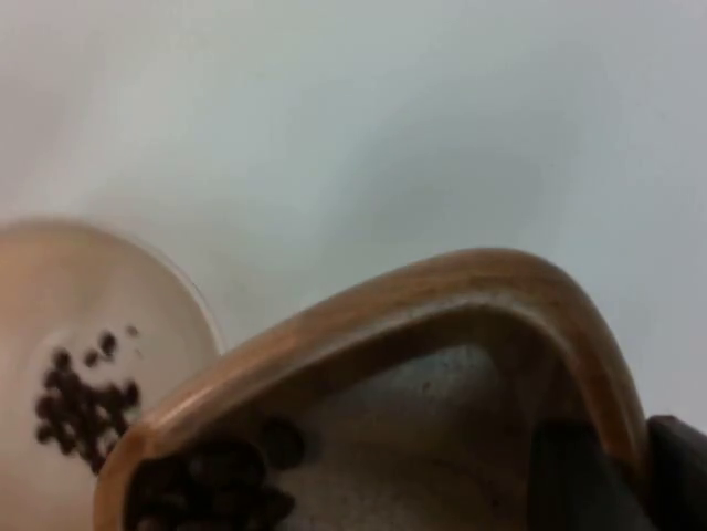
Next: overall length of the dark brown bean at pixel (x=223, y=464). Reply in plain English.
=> Probably 1.3 cm.
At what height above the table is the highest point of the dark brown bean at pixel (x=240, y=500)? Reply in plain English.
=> It reaches 22.2 cm.
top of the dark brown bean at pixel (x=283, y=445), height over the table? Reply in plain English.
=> Its top is 22.6 cm up.
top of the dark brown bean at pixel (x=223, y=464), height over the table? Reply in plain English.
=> Its top is 22.6 cm up.
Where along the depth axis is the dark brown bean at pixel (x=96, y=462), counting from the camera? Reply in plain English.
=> It's roughly 34.5 cm from the lens.
